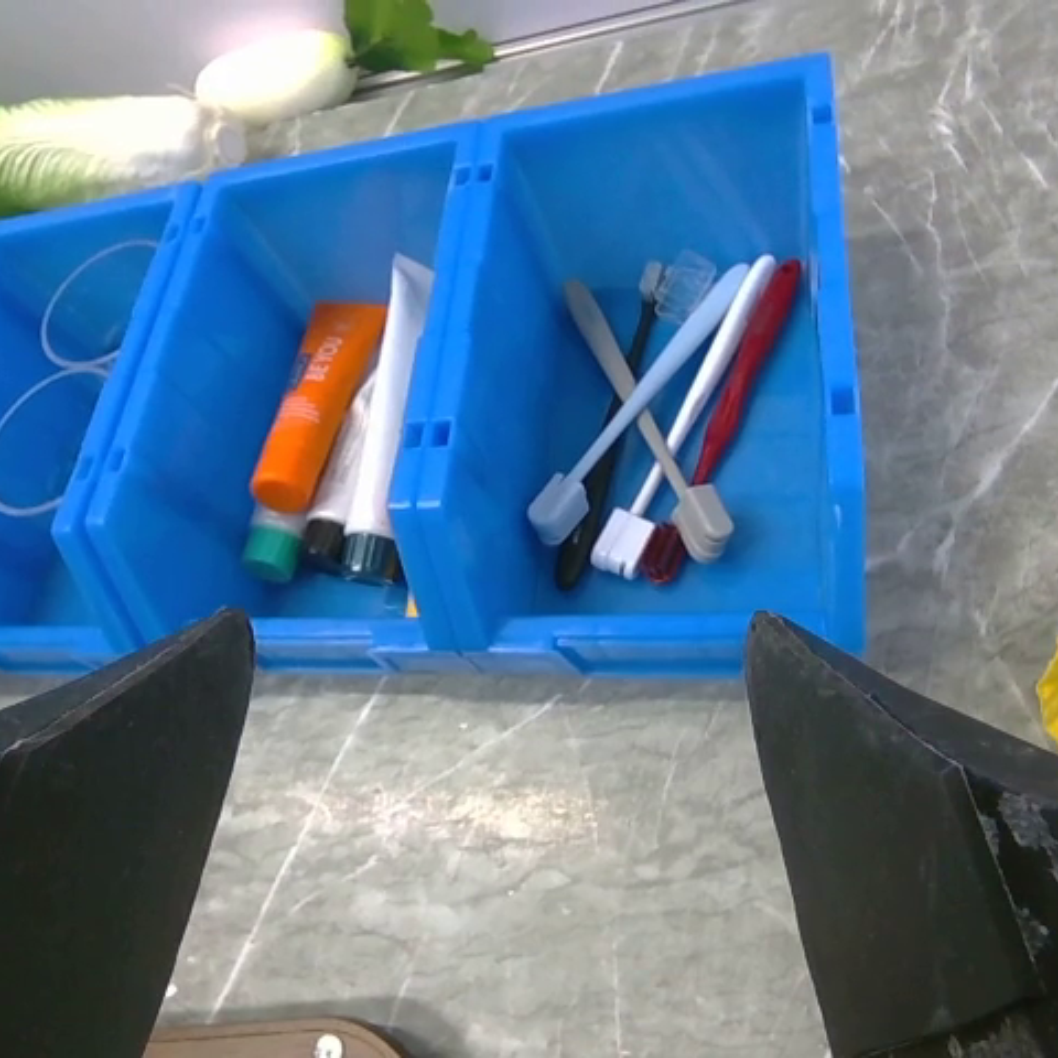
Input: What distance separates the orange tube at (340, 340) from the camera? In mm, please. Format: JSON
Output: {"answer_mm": 476}
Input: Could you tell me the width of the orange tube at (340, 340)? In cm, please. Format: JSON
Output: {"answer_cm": 3.0}
